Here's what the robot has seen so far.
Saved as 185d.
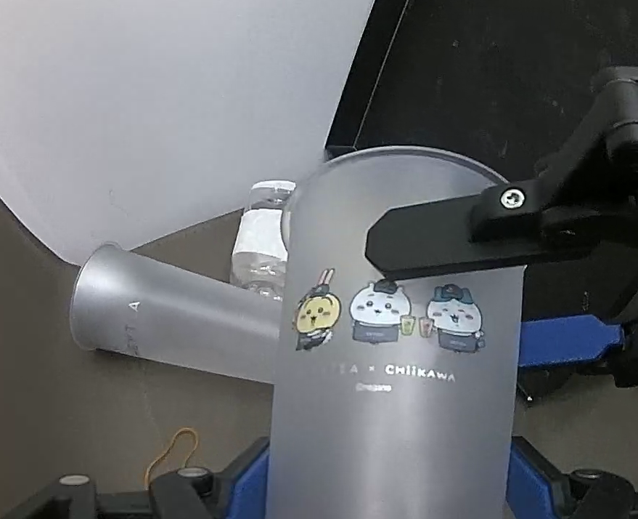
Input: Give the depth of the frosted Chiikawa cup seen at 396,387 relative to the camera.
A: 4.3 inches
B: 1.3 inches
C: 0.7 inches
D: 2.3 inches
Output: A
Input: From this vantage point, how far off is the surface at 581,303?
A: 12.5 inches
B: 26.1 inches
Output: A
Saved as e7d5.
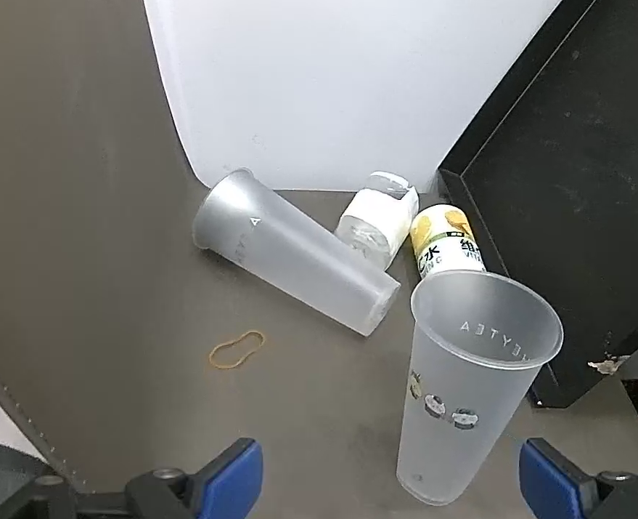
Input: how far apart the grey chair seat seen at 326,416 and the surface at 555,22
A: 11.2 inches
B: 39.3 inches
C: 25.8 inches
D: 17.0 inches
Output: D
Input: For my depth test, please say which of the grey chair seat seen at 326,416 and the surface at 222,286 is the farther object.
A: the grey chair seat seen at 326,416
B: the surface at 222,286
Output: B
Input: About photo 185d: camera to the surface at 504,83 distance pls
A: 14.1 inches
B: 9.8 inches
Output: A
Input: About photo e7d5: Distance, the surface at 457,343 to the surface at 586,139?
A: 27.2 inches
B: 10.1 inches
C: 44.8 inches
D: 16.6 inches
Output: B
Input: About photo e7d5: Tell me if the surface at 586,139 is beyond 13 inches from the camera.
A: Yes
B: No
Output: A
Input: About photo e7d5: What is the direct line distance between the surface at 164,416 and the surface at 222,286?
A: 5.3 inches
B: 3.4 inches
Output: A
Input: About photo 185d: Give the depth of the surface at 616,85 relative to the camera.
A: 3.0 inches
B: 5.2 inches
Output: A
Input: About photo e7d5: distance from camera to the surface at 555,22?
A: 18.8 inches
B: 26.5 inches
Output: A
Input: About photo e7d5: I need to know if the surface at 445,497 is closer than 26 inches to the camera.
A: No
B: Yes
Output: B
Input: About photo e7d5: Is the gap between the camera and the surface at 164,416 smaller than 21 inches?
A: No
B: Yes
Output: B
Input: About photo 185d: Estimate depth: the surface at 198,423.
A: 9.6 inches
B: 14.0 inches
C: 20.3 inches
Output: B
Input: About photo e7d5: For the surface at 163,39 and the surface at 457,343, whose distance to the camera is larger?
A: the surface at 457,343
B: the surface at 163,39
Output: B
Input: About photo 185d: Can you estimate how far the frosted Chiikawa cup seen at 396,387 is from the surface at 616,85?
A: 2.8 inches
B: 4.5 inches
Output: A
